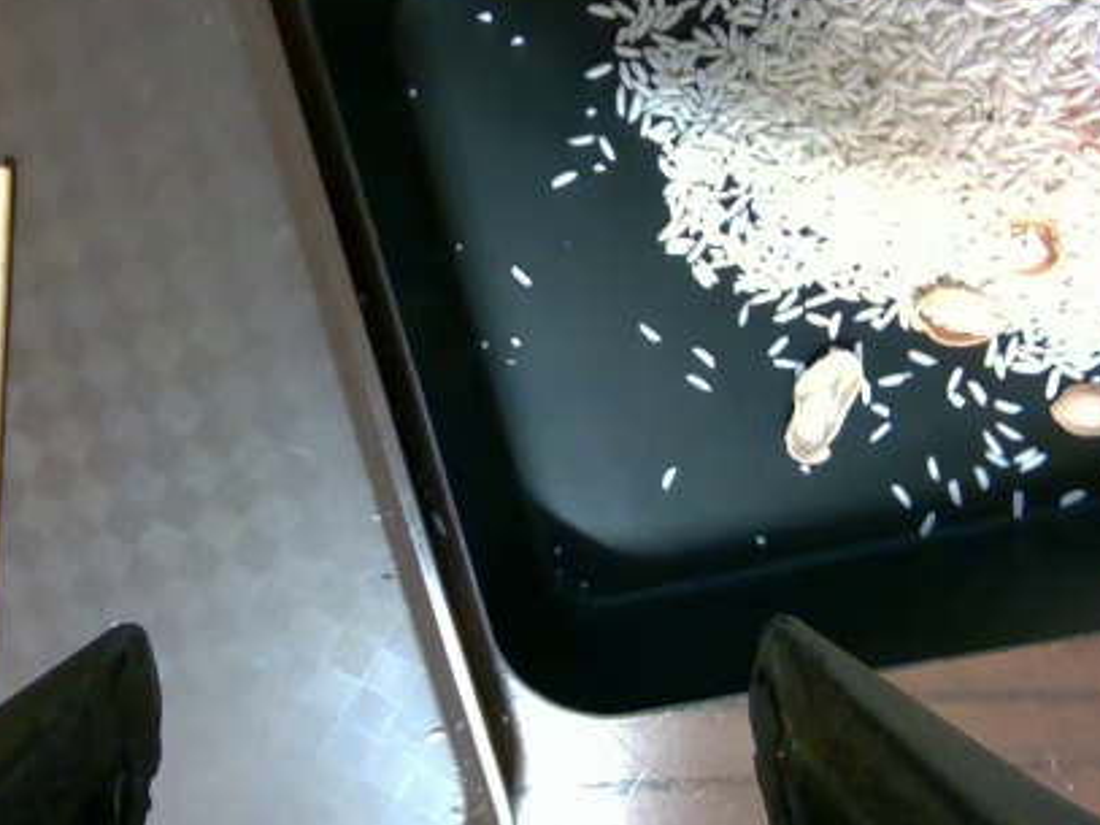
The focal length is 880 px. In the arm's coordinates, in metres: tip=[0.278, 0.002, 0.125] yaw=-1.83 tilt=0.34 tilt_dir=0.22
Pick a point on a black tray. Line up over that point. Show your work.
Black tray: pixel (636, 574)
Spot straight below the gripper: (525, 448)
Gap right in the image ≈ 0.029 m
Gap up in the image ≈ -0.033 m
Image right, in the arm's axes = (cos(yaw), sin(yaw)) = (cos(-1.83), sin(-1.83)) = (-0.256, -0.967)
Image up, in the arm's axes = (-sin(yaw), cos(yaw)) = (0.967, -0.256)
Move = gap right * image right + gap up * image up = 0.029 * (-0.256, -0.967) + (-0.033) * (0.967, -0.256) = (-0.039, -0.020) m
Goal = tip + move = (0.278, 0.002) + (-0.039, -0.020) = (0.239, -0.018) m
Length of the move = sqrt((-0.039)^2 + (-0.020)^2) = 0.044 m
Lined up already (within 0.02 m)? 0.044 >= 0.02, so no
